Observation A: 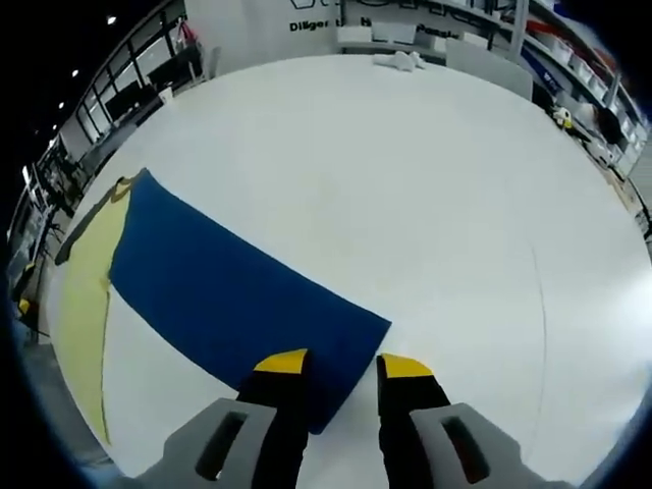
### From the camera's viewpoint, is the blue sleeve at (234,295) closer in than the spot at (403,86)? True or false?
true

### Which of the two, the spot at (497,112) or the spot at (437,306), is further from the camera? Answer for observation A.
spot at (497,112)

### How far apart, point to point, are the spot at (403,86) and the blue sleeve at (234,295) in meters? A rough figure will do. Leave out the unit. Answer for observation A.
0.46

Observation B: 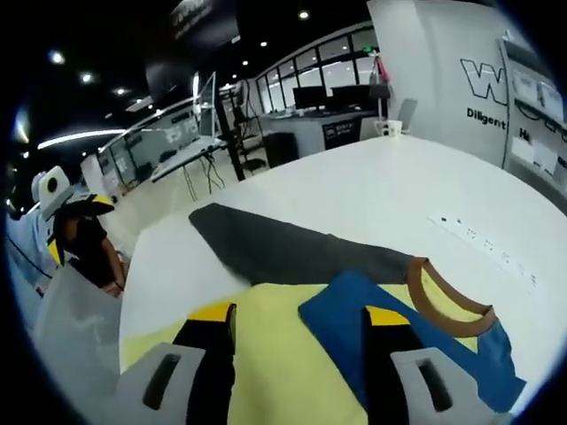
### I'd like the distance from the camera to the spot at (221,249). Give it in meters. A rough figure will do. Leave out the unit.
0.30

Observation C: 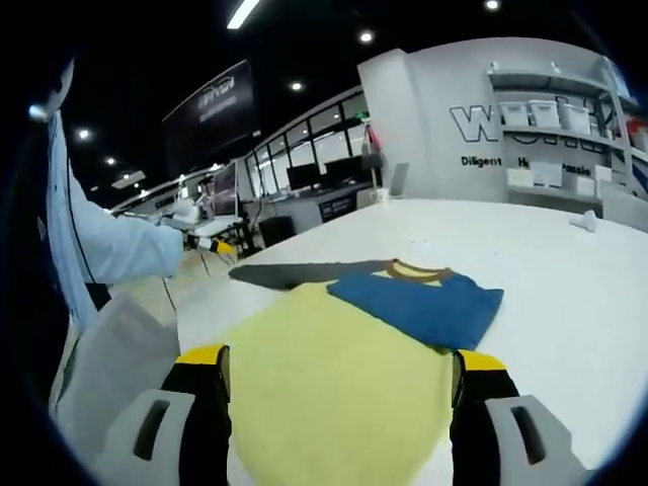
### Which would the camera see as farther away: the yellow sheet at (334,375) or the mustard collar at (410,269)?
mustard collar

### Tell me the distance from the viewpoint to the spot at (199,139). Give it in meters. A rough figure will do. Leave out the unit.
0.66

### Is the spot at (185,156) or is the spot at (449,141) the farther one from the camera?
spot at (449,141)

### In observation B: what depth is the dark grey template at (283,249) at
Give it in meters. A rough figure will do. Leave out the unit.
0.27

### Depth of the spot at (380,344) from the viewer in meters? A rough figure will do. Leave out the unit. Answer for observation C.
0.26

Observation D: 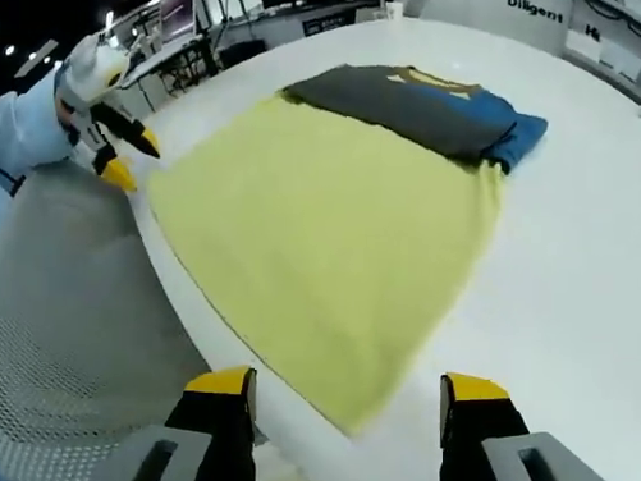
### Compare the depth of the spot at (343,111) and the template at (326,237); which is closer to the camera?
template at (326,237)

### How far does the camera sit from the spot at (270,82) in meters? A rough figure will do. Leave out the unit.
0.44

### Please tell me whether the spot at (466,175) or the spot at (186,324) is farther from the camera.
spot at (466,175)

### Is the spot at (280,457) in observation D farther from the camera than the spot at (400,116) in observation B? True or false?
false

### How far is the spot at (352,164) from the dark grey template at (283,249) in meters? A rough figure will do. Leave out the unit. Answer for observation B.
0.35

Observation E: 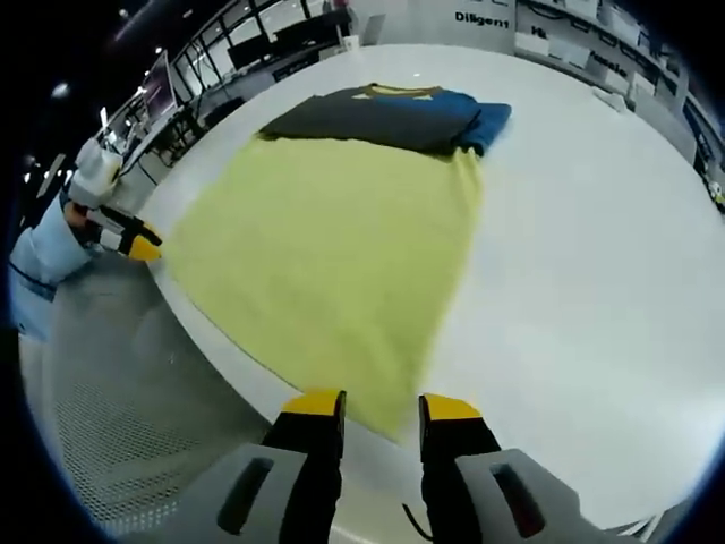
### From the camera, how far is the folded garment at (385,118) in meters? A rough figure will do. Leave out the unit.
0.25

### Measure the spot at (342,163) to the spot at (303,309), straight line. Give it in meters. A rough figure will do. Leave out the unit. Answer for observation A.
0.14

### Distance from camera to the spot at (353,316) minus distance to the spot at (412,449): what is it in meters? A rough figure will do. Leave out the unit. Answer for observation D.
0.05

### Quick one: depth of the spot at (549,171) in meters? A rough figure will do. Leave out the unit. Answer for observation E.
0.18

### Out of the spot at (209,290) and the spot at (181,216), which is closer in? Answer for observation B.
spot at (209,290)

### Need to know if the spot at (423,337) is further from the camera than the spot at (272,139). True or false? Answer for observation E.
false

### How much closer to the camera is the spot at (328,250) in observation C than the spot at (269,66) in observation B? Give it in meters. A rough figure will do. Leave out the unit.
3.63

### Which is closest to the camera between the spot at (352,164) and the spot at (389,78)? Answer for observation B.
spot at (352,164)

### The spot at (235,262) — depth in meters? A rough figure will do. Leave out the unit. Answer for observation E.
0.19

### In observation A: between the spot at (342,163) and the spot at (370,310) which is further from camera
spot at (342,163)

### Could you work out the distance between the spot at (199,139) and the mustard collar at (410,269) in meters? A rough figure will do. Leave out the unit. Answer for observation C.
0.92

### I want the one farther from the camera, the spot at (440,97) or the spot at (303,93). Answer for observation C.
spot at (303,93)

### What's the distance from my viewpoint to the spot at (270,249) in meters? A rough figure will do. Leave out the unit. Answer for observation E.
0.19

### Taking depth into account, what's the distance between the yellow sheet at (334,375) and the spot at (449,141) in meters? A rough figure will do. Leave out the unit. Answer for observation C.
2.77

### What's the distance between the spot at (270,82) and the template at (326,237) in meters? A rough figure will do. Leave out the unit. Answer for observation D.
0.39

